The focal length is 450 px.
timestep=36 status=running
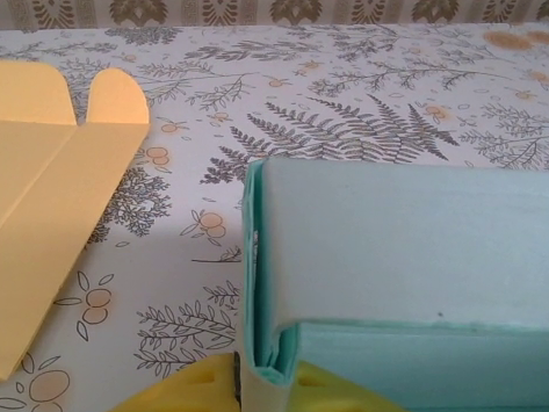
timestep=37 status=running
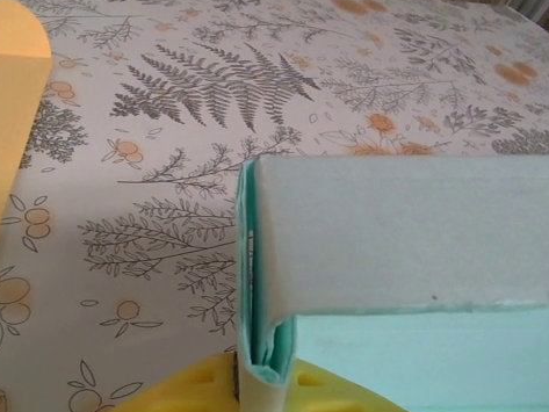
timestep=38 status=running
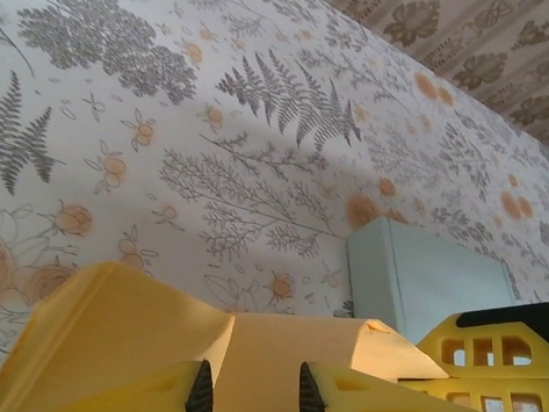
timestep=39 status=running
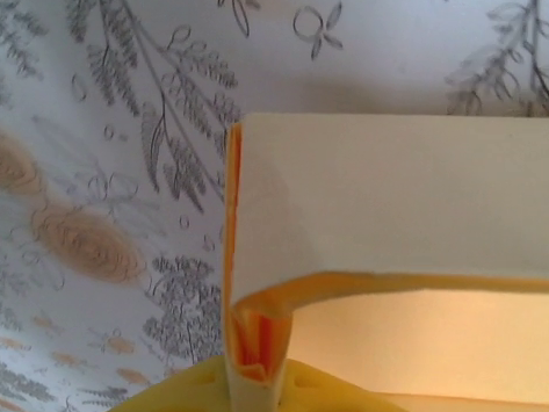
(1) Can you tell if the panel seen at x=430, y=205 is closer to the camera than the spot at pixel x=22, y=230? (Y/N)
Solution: Y
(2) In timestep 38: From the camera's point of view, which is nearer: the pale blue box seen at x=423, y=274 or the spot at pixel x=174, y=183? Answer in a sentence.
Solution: Pretty sure it's the spot at pixel x=174, y=183.
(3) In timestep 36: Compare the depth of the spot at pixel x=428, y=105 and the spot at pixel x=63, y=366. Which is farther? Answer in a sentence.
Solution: The spot at pixel x=428, y=105 sits farther back.
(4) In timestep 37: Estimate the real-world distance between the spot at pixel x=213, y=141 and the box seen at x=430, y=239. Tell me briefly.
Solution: Best guess: 20.3 centimetres.
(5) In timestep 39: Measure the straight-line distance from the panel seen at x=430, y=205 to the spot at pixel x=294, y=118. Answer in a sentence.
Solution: The distance is about 2.5 centimetres.
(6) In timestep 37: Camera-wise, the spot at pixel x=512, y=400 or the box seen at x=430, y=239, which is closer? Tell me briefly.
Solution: The box seen at x=430, y=239, it seems.
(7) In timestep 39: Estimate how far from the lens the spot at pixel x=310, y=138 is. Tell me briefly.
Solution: 6.8 centimetres, roughly.
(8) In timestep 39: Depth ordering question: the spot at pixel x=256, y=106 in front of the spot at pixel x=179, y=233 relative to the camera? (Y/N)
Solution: Y
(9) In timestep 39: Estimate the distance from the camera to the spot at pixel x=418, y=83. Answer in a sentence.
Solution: It's about 8.8 centimetres away.
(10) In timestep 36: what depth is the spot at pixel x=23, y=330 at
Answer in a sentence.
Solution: The camera is 14.6 centimetres from the spot at pixel x=23, y=330.
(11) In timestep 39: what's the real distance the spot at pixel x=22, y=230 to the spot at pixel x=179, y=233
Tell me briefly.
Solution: Approximately 6.6 centimetres.
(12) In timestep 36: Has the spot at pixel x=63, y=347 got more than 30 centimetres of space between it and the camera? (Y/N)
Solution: N
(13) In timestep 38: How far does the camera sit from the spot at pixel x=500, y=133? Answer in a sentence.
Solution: I'd say 65.8 centimetres.
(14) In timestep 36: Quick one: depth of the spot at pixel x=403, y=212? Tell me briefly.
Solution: About 7.1 centimetres from the camera.
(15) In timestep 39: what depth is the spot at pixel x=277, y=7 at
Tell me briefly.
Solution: Looks like 8.3 centimetres.
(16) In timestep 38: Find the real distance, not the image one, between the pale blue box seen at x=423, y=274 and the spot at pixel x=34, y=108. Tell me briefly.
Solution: 28.0 centimetres or so.
